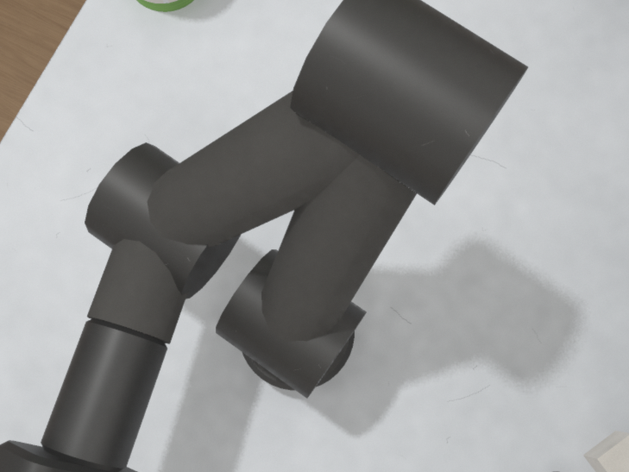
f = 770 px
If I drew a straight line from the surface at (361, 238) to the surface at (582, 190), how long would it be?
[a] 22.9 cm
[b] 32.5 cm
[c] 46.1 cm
[b] 32.5 cm
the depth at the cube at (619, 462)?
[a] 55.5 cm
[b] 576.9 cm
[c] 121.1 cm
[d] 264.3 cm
[a] 55.5 cm
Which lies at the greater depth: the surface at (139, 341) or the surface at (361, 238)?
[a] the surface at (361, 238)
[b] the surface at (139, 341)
[b] the surface at (139, 341)
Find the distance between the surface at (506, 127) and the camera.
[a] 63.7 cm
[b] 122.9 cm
[a] 63.7 cm
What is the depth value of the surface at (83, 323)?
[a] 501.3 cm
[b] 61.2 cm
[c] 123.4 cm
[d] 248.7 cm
[b] 61.2 cm
